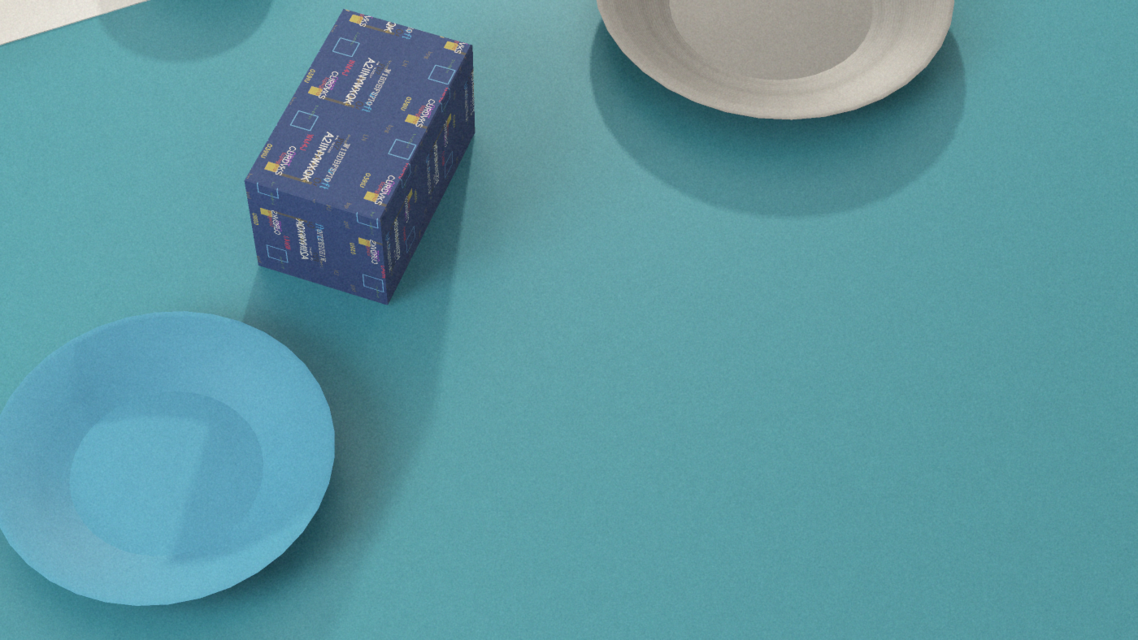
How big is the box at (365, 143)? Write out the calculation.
True size ≈ 14.6 cm
Opposite edges: (298, 277), (423, 31)
Apparent size = sqrt((423 - 298)^2 + (277 - 31)^2) = 276 px
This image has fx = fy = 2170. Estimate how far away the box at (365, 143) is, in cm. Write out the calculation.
Distance = focal length * true size / apparent size = 2170 * 14.6 / 276 = 114.8 cm
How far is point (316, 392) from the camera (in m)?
1.082
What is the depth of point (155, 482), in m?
1.072
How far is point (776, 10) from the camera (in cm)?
126.4
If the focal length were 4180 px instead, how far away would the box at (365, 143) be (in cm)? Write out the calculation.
Distance = focal length * true size / apparent size = 4180 * 14.6 / 276 = 221.1 cm
